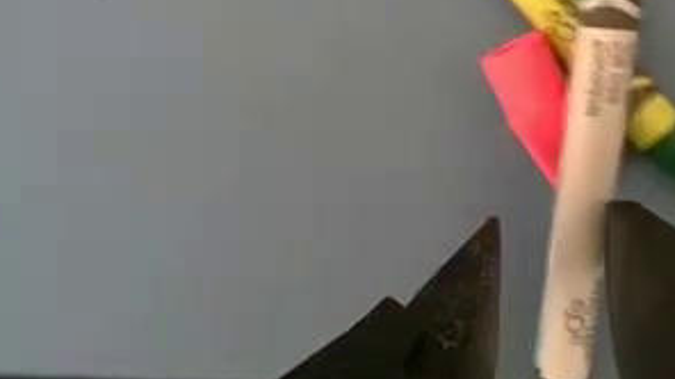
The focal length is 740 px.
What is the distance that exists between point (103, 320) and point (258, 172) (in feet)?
0.14

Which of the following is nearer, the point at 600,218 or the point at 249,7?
the point at 600,218

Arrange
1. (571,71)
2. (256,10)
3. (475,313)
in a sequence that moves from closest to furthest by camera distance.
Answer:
(475,313) < (571,71) < (256,10)

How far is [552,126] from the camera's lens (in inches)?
4.30

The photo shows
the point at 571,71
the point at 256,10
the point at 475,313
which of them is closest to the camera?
the point at 475,313

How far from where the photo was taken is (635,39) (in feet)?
0.33

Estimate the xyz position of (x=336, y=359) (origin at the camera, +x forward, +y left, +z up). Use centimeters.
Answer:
(6.5, 0.0, -1.4)

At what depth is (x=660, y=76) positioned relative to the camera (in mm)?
111

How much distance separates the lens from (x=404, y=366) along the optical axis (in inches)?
2.45

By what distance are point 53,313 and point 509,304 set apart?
85 mm

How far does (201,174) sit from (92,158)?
2.2 centimetres

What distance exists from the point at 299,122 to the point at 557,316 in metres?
0.05

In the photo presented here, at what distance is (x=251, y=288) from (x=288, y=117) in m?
0.03

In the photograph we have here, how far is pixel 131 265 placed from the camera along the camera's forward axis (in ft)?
0.47

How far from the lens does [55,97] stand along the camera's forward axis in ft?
0.48

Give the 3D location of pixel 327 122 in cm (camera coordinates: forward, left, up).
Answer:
(13.0, 0.1, 1.2)

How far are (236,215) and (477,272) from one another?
0.216ft

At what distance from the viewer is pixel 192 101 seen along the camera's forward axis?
137 millimetres

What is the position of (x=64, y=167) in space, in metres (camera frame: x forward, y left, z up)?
(0.147, 0.049, 0.005)

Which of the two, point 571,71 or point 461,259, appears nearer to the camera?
point 461,259

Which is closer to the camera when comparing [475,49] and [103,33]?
[475,49]

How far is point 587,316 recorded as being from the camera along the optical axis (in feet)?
0.37

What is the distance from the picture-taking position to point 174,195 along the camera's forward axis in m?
0.14
